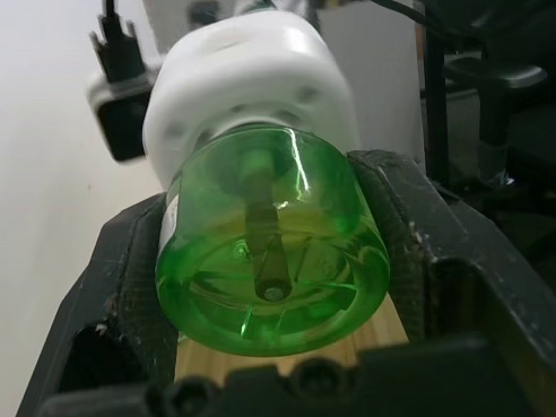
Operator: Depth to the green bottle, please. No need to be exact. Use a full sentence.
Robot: The depth of the green bottle is 8 centimeters.
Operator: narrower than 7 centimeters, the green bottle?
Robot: yes
